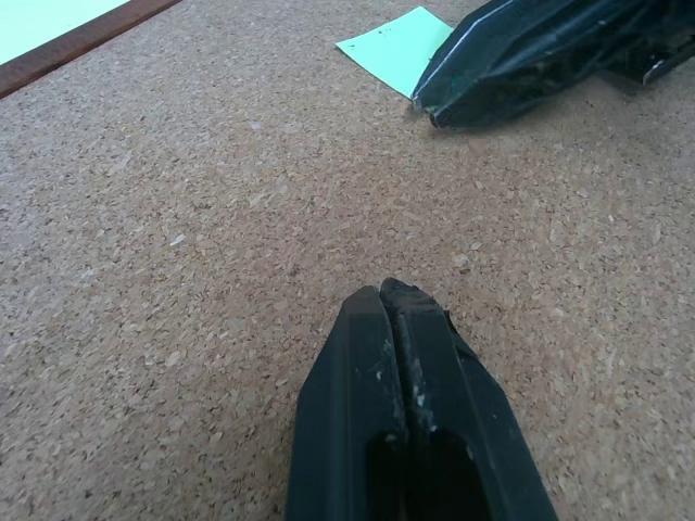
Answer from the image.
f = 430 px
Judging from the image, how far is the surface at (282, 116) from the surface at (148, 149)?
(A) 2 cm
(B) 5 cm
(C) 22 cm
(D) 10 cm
(B)
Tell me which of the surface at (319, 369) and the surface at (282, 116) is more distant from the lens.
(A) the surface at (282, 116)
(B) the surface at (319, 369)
(A)
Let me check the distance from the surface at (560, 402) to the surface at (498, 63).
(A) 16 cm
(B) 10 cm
(B)
